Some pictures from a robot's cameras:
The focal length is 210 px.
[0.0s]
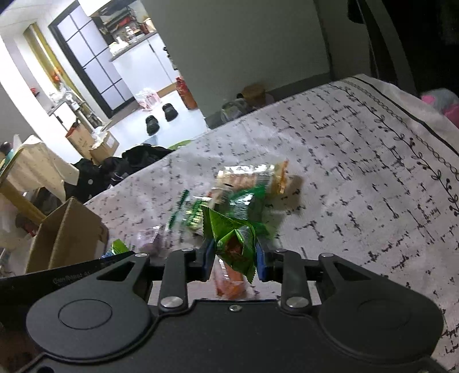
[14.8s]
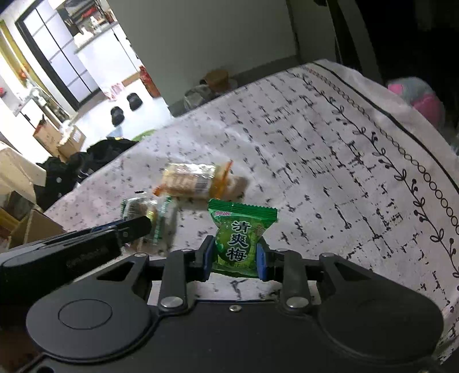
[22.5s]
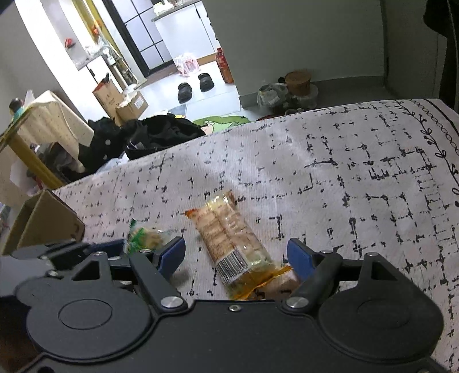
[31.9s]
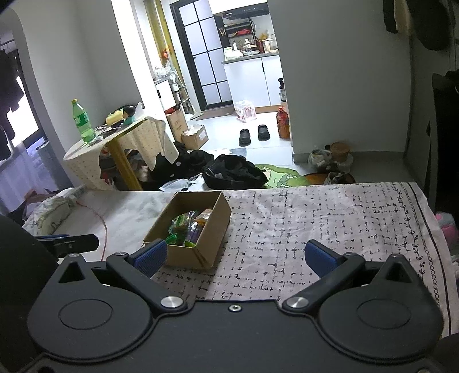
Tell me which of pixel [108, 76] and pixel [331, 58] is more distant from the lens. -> pixel [108, 76]
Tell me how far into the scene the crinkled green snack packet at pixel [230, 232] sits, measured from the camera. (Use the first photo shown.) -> 13.4cm
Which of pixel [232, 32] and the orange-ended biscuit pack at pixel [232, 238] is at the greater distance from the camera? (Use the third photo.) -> pixel [232, 32]
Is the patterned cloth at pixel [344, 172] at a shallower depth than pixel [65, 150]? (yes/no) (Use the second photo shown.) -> yes
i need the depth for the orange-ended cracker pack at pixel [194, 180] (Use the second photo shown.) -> 23.9cm
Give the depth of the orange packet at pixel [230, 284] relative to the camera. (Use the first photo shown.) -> 19.2cm
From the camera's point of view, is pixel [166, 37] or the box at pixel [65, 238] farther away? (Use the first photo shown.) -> pixel [166, 37]
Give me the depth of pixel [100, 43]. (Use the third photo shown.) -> 196.9cm
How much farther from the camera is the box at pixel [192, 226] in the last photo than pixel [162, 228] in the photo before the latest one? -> 31.5cm
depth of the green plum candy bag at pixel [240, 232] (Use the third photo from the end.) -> 13.4cm
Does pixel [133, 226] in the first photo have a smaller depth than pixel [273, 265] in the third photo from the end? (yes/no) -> no
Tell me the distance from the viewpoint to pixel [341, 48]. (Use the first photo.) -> 92.7cm
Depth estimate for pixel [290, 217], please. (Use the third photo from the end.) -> 20.2cm
